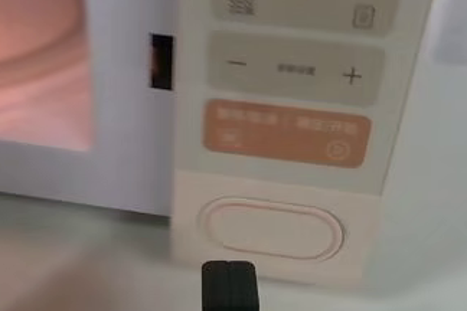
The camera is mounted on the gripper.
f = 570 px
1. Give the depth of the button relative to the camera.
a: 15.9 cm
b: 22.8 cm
b
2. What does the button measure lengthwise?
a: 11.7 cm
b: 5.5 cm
b
